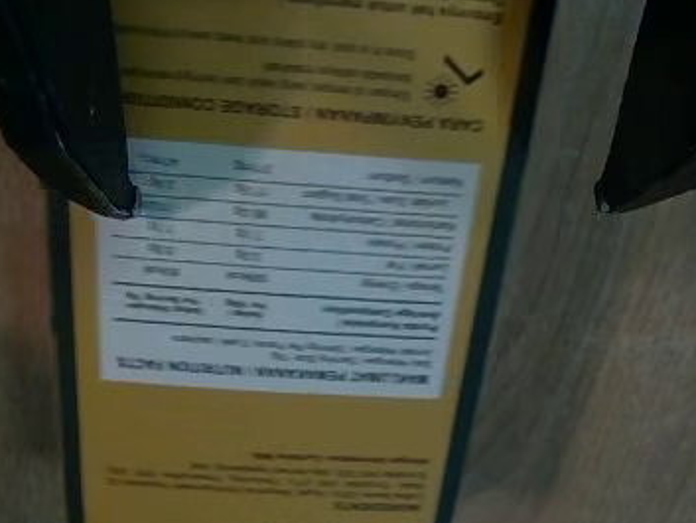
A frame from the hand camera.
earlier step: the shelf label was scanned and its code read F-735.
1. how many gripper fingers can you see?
two of them
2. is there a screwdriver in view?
no, there's no screwdriver in view.
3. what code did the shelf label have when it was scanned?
the shelf label's code was F-735.
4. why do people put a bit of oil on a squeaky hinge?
oil cuts the friction between the moving parts, so the hinge swings smoothly and quietly.
5. is the spot at pixel (424, 192) further away than 20 cm from cam
No
6. Does the spot at pixel (340, 16) appear closer to the camera than the spot at pixel (525, 285) in this picture?
Yes
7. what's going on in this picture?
two dark gripper fingers are over a yellowish package with dark edges and an upside-down printed label, on a wood-look surface.
8. The spot at pixel (320, 257) or the spot at pixel (667, 389): which one is farther away from the camera?
Out of the spot at pixel (320, 257) and the spot at pixel (667, 389), the one further from the camera is the spot at pixel (667, 389).
9. Need depth of the spot at pixel (393, 89) from the camera.
In this image, the depth of the spot at pixel (393, 89) is roughly 12.1 cm.
